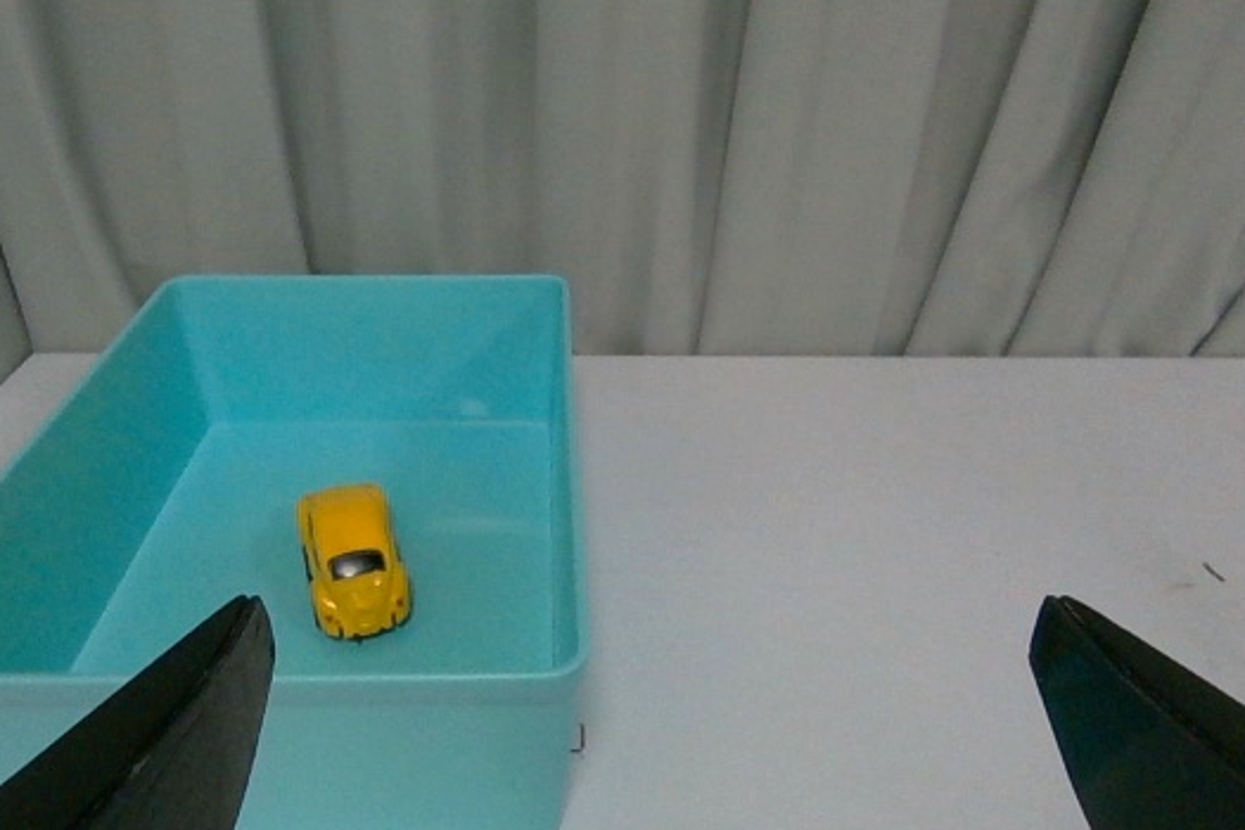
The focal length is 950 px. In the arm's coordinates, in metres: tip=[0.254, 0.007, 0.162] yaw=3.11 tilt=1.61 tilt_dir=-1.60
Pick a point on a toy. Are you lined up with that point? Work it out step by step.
Toy: pixel (354, 563)
Where the gripper would land if lowered vertically: below the picture
Offset right in the picture ~ -0.092 m
Offset up in the picture ~ 0.264 m
Picture right, in the arm's axes = (cos(yaw), sin(yaw)) = (cos(3.11), sin(3.11)) = (-1.000, 0.032)
Picture up, in the arm's axes = (-sin(yaw), cos(yaw)) = (-0.032, -1.000)
Move = offset right * picture right + offset up * picture up = -0.092 * (-1.000, 0.032) + 0.264 * (-0.032, -1.000) = (0.084, -0.267) m
Goal = tip + move = (0.254, 0.007) + (0.084, -0.267) = (0.338, -0.260) m
Distance to move = sqrt(0.084**2 + (-0.267)**2) = 0.280 m
Lined up (within 0.02 m)? 0.280 >= 0.02, so no
